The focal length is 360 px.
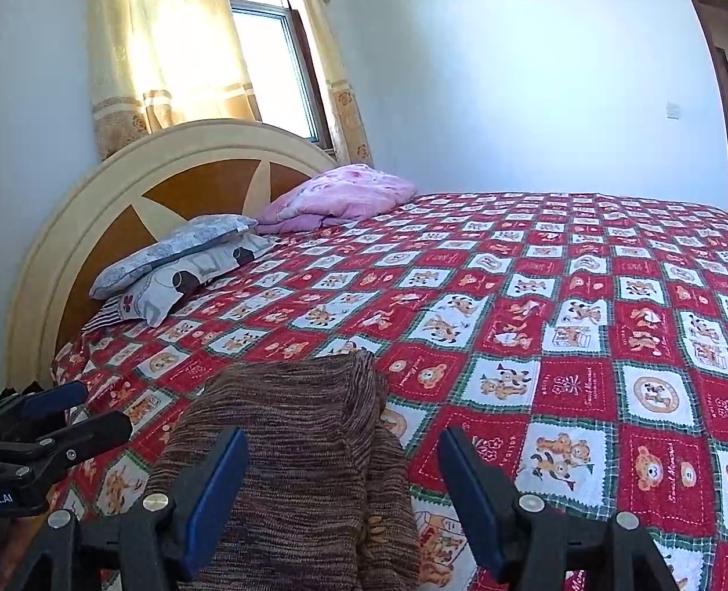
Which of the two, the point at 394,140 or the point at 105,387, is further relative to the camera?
the point at 394,140

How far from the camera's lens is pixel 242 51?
51.05 inches

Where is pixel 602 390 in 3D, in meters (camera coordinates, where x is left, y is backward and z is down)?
(-0.218, -0.260, 0.079)

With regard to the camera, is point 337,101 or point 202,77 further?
point 337,101

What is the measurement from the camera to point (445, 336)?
417 millimetres

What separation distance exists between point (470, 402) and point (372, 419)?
0.321ft

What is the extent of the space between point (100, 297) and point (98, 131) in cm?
60.6

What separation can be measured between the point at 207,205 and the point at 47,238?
0.62 meters

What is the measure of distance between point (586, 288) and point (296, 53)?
2.01 meters

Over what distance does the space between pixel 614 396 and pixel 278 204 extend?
4.355 feet

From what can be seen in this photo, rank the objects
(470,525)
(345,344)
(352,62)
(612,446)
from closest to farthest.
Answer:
(470,525), (612,446), (345,344), (352,62)

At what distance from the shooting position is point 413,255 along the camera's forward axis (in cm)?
71.5

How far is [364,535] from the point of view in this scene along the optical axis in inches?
6.87

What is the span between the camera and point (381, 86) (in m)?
2.21

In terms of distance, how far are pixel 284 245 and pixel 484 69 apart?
1822mm

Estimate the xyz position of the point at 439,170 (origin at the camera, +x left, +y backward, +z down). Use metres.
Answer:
(-0.523, -2.291, -0.862)

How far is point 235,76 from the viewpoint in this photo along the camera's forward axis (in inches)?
51.45

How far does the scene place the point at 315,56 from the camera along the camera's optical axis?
165.7 cm

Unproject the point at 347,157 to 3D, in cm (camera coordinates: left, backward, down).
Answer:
(8.0, -184.3, -76.2)

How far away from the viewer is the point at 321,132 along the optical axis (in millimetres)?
1861

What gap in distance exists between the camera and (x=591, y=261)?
1.770 feet

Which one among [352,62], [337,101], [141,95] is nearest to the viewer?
[141,95]

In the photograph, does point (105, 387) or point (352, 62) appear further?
point (352, 62)
